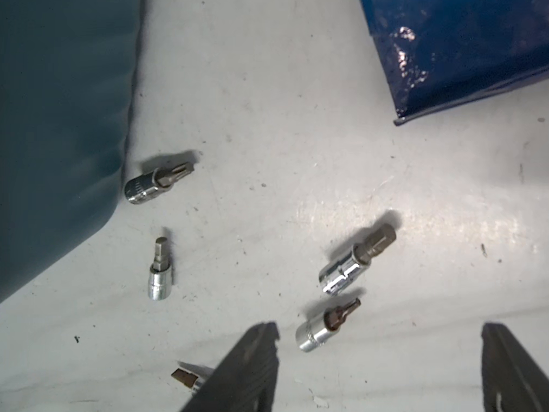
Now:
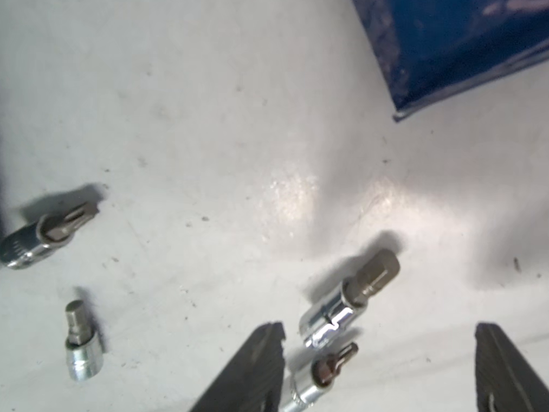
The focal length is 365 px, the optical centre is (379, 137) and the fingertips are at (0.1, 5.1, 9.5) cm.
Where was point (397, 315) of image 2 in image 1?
[393, 281]
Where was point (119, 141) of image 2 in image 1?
[216, 122]
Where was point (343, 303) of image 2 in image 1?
[353, 260]
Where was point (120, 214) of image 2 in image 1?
[206, 174]
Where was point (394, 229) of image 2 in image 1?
[394, 209]
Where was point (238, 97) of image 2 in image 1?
[299, 101]
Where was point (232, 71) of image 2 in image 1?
[297, 84]
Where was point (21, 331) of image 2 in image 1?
[116, 258]
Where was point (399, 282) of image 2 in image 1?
[395, 251]
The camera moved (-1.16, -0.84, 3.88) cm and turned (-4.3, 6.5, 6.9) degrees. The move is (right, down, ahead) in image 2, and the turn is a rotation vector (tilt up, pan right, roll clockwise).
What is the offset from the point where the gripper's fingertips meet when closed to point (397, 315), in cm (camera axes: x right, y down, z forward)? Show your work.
In image 1: (393, 281)
Lens distortion: small
Corrected for the turn = (393, 281) rotated by (4.3, -6.5, -6.9) degrees = (367, 250)
Disparity in y = 250 - 315 = -65 px
Pixels from centre = 250 - 137 = 113 px
Depth = (focal length * move down - pixels from centre * move ahead) / disparity = (365 * (-0.84) - 113 * 3.88) / (-65) = (-306.6 - 438.44) / (-65) = -745.04 / (-65) = 11.5 cm
Right of the camera: about 0.6 cm
Down from the camera: about 5.3 cm
From the fingertips = (right, down, depth) - fingertips = (0.6, 5.3, 11.5) - (0.1, 5.1, 9.5) = (0.5, 0.2, 2.0) cm
Between the fingers? no
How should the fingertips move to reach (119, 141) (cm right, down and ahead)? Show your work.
In image 1: (216, 122)
Lens distortion: small
Corrected for the turn = (216, 122) rotated by (4.3, -6.5, -6.9) degrees = (160, 116)
Disparity in x = 160 - 119 = 41 px
Pixels from centre = 160 - 379 = -219 px
Depth = (focal length * move right - pixels from centre * move ahead) / disparity = (365 * (-1.16) - (-219) * 3.88) / 41 = (-423.4 - (-849.72)) / 41 = 426.32 / 41 = 10.4 cm
Right of the camera = (x - centre x) * depth / focal length = (119 - 379) * 10.4 / 365 = -7.4 cm
Down from the camera = (y - centre y) * depth / focal length = (141 - 137) * 10.4 / 365 = 0.1 cm
From the fingertips = (right, down, depth) - fingertips = (-7.4, 0.1, 10.4) - (0.1, 5.1, 9.5) = (-7.5, -5.0, 0.9) cm
Between the fingers? no
